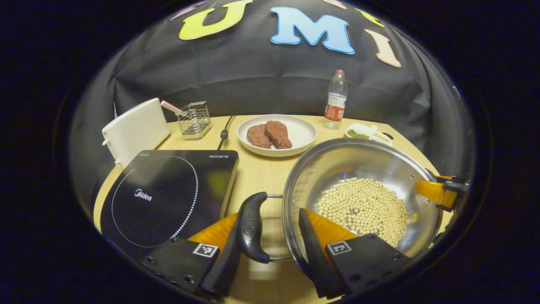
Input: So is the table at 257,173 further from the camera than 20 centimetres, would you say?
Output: yes
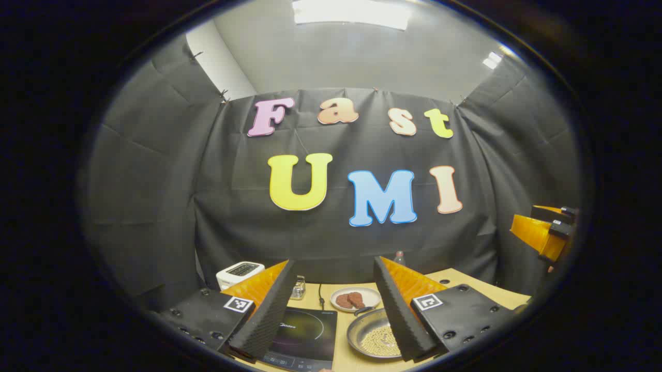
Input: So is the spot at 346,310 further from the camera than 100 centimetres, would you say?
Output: no
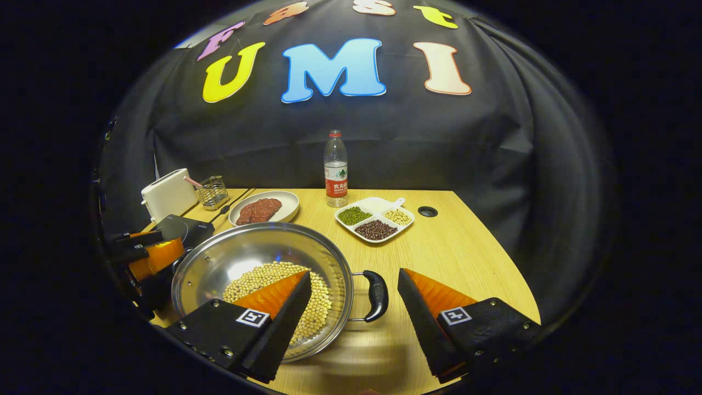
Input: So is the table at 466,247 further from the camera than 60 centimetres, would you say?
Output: no
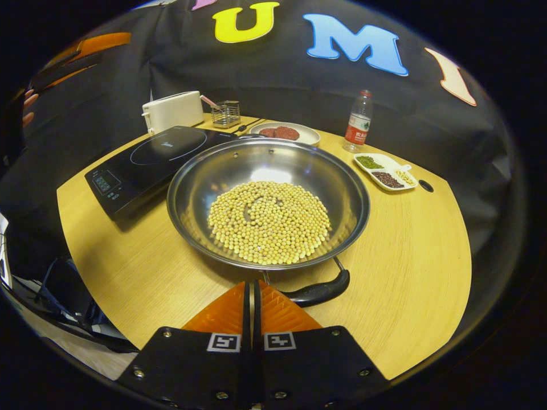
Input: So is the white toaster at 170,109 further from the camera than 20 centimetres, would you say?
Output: yes
